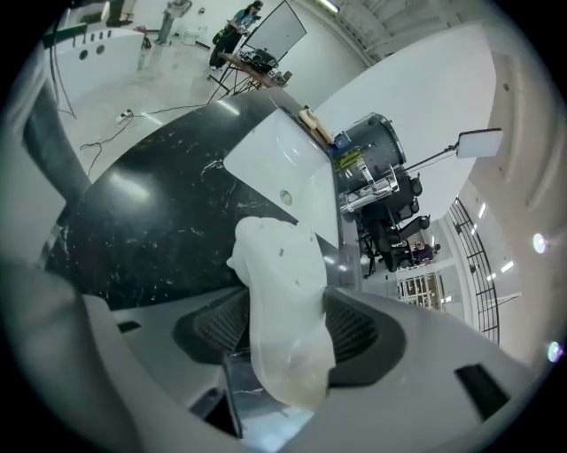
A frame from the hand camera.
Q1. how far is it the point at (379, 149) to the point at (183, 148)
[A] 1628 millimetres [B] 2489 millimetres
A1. A

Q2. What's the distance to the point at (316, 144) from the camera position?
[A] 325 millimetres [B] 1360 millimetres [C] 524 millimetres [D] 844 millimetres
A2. C

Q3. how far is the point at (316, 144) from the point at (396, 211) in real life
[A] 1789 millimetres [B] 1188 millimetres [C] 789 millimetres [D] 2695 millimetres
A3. A

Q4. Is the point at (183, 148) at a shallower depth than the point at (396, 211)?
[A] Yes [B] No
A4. A

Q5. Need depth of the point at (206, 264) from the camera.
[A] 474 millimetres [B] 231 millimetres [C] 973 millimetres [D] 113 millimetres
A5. D

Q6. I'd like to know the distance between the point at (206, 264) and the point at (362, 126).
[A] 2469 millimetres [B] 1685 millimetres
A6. B

